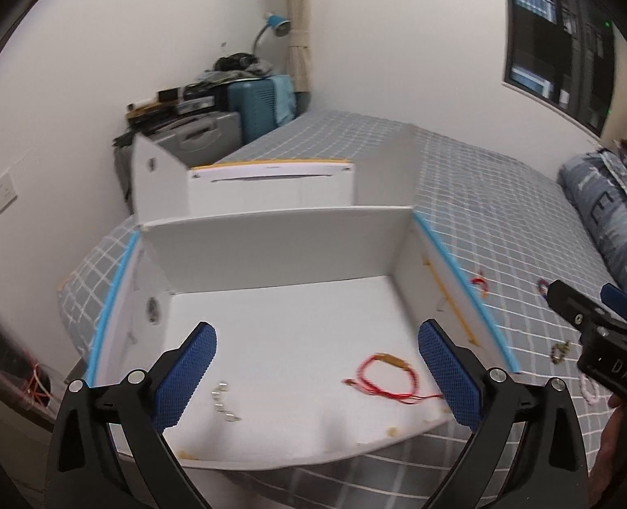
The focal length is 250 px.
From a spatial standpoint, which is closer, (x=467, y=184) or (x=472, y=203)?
(x=472, y=203)

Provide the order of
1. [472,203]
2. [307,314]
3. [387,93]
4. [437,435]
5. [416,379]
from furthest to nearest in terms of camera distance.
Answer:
[387,93]
[472,203]
[307,314]
[416,379]
[437,435]

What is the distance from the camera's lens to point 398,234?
31.4 centimetres

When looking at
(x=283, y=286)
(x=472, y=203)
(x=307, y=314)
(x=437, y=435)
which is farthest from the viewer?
(x=472, y=203)

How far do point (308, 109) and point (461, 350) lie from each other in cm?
141.3

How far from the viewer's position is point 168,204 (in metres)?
0.34

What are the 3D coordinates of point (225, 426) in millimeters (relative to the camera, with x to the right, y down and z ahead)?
(-90, 175, 201)

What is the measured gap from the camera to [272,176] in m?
0.48

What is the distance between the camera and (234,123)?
82.0cm

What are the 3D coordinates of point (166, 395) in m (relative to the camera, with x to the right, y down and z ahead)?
(-0.048, 0.045, 0.061)

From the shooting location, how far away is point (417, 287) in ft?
0.97

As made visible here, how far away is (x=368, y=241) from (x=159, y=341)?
0.951 feet

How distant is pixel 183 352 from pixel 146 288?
0.710 feet

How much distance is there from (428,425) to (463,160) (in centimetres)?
101.6

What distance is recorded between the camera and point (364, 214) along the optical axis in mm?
286

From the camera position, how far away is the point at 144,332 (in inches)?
8.64

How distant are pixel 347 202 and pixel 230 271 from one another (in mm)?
295

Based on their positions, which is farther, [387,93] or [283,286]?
[387,93]

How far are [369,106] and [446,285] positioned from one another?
1161 millimetres

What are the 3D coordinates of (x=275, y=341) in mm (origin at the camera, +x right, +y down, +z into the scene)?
(-45, 102, 281)

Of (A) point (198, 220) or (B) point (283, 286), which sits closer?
(A) point (198, 220)

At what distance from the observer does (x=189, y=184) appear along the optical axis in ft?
1.47

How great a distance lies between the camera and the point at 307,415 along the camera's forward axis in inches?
8.59
